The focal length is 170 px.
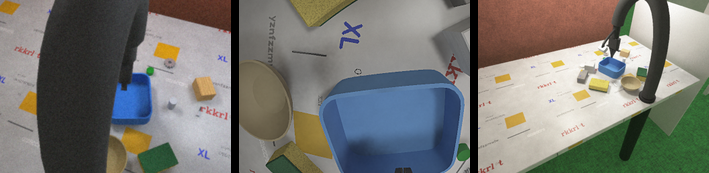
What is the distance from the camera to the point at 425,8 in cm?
16.5

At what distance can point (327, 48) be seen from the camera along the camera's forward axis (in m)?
0.20

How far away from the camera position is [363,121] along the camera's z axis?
222 millimetres

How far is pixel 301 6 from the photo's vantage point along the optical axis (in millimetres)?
155

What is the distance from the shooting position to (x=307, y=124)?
9.54 inches

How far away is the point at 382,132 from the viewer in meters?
0.22

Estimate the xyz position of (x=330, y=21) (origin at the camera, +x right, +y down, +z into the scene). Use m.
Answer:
(-0.030, -0.077, 0.188)

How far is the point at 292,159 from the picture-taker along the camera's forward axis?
0.23m

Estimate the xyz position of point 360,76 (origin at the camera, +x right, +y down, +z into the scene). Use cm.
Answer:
(0.8, -1.3, 20.4)

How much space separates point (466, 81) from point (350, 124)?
0.17 metres

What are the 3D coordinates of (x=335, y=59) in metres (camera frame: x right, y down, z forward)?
(-0.024, -0.033, 0.203)

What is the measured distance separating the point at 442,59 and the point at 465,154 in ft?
0.49

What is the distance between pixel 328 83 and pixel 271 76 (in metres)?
0.09

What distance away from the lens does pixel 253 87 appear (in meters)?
0.23

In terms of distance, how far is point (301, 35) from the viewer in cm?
19.9
